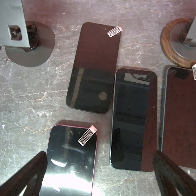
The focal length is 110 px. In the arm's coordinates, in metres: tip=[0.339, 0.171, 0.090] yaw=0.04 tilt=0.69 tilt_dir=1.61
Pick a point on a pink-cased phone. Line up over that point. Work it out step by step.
Pink-cased phone: pixel (70, 161)
Where the gripper would land: (97, 143)
Gap right in the image ≈ -0.038 m
Gap up in the image ≈ -0.023 m
Image right, in the arm's axes = (cos(yaw), sin(yaw)) = (cos(0.04), sin(0.04)) = (0.999, 0.040)
Image up, in the arm's axes = (-sin(yaw), cos(yaw)) = (-0.040, 0.999)
Move = gap right × image right + gap up × image up = -0.038 × (0.999, 0.040) + (-0.023) × (-0.040, 0.999) = (-0.037, -0.024) m
New position = tip + move = (0.339, 0.171) + (-0.037, -0.024) = (0.302, 0.147) m
Distance to move = √((-0.037)² + (-0.024)²) = 0.044 m
Lined up before moving (within 0.02 m)? 0.044 ≥ 0.02, so no
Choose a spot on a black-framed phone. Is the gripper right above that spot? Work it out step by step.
Black-framed phone: pixel (133, 118)
Where the gripper would land: (97, 143)
Gap right in the image ≈ 0.056 m
Gap up in the image ≈ 0.033 m
Image right, in the arm's axes = (cos(yaw), sin(yaw)) = (cos(0.04), sin(0.04)) = (0.999, 0.040)
Image up, in the arm's axes = (-sin(yaw), cos(yaw)) = (-0.040, 0.999)
Move = gap right × image right + gap up × image up = 0.056 × (0.999, 0.040) + 0.033 × (-0.040, 0.999) = (0.055, 0.035) m
New position = tip + move = (0.339, 0.171) + (0.055, 0.035) = (0.394, 0.206) m
Distance to move = √(0.055² + 0.035²) = 0.065 m
Lined up (within 0.02 m)? 0.065 ≥ 0.02, so no
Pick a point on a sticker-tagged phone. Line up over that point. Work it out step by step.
Sticker-tagged phone: pixel (184, 115)
Where the gripper would land: (97, 143)
Gap right in the image ≈ 0.141 m
Gap up in the image ≈ 0.037 m
Image right, in the arm's axes = (cos(yaw), sin(yaw)) = (cos(0.04), sin(0.04)) = (0.999, 0.040)
Image up, in the arm's axes = (-sin(yaw), cos(yaw)) = (-0.040, 0.999)
Move = gap right × image right + gap up × image up = 0.141 × (0.999, 0.040) + 0.037 × (-0.040, 0.999) = (0.139, 0.043) m
New position = tip + move = (0.339, 0.171) + (0.139, 0.043) = (0.478, 0.214) m
Distance to move = √(0.139² + 0.043²) = 0.145 m
Lined up before moving (within 0.02 m)? 0.145 ≥ 0.02, so no
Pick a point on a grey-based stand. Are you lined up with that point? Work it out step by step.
Grey-based stand: pixel (1, 25)
Where the gripper would land: (97, 143)
Gap right in the image ≈ -0.118 m
Gap up in the image ≈ 0.138 m
Image right, in the arm's axes = (cos(yaw), sin(yaw)) = (cos(0.04), sin(0.04)) = (0.999, 0.040)
Image up, in the arm's axes = (-sin(yaw), cos(yaw)) = (-0.040, 0.999)
Move = gap right × image right + gap up × image up = -0.118 × (0.999, 0.040) + 0.138 × (-0.040, 0.999) = (-0.123, 0.133) m
New position = tip + move = (0.339, 0.171) + (-0.123, 0.133) = (0.216, 0.304) m
Distance to move = √((-0.123)² + 0.133²) = 0.181 m
Lined up (within 0.02 m)? 0.181 ≥ 0.02, so no
